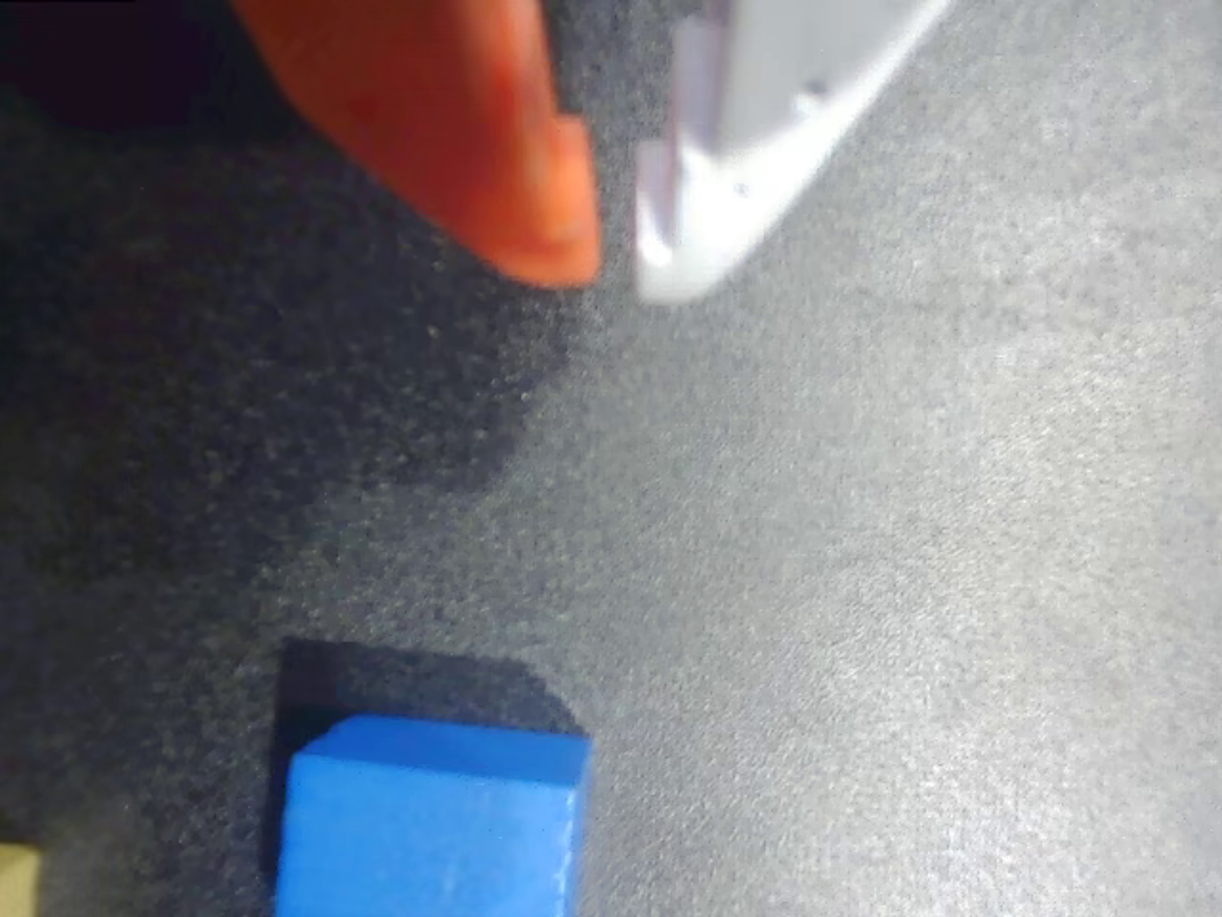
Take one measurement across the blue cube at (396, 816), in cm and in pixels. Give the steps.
Actual span ~ 3.1 cm
Edge pixels: (285, 816), (581, 816)
Span in pixels = 581 - 285 = 296 px
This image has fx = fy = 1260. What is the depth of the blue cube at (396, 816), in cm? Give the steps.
Distance from the camera = focal length * actual span / span in pixels = 1260 * 3.1 / 296 = 13.2 cm
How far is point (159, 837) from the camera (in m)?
0.153
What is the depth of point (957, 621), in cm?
15.5
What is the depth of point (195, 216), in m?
0.161
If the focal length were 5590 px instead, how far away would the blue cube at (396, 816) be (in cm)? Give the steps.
Distance from the camera = focal length * actual span / span in pixels = 5590 * 3.1 / 296 = 58.5 cm
